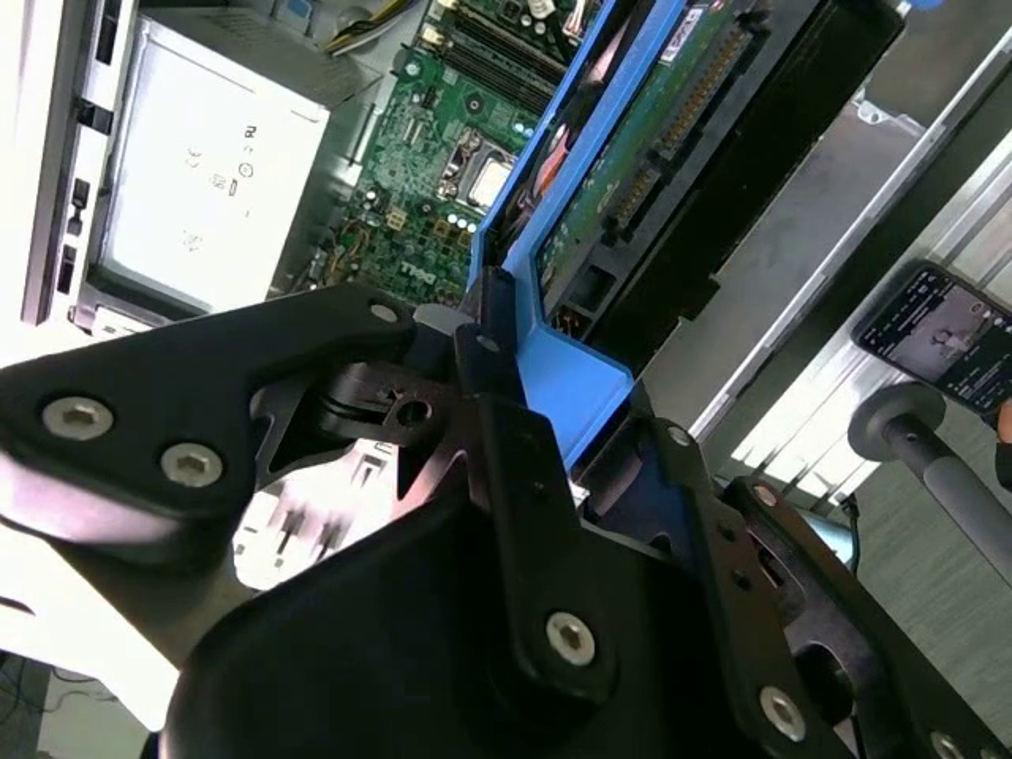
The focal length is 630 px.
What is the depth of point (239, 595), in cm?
6.9
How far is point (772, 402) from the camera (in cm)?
32.6
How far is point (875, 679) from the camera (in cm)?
8.8
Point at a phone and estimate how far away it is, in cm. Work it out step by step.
Position in the image: (940, 331)
Edges: (921, 380), (973, 289)
Span in the image = sqrt((973 - 921)^2 + (380 - 289)^2) = 105 px
Actual span: about 8.0 cm
Depth = focal length * actual span / span in the image = 630 * 8.0 / 105 = 48.0 cm
